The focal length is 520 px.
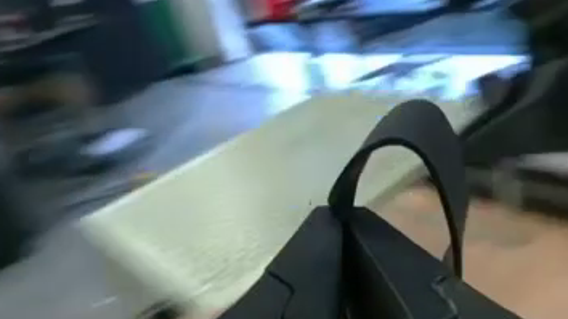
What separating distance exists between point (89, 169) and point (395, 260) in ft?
12.250

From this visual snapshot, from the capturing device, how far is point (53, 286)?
2346mm

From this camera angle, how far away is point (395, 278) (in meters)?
0.073

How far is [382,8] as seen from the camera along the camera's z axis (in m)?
2.201

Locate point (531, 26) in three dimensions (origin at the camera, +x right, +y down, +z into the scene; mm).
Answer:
(167, -90, 343)

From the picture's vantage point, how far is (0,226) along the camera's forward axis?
2621 millimetres

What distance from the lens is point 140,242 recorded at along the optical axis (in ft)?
1.331

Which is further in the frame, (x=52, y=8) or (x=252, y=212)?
(x=52, y=8)

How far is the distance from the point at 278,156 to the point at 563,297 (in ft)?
0.911

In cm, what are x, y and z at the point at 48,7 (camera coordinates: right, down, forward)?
(-159.3, -103.5, 348.7)

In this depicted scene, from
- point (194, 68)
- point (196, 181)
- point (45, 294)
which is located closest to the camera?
point (196, 181)

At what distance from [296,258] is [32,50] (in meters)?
3.797

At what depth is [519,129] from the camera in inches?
12.61

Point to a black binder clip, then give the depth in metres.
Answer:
(401, 173), 0.394 metres

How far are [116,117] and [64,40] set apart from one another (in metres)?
0.815

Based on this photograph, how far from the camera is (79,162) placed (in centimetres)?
355.0

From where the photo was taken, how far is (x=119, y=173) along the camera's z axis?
341.3cm

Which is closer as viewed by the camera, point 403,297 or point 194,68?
point 403,297
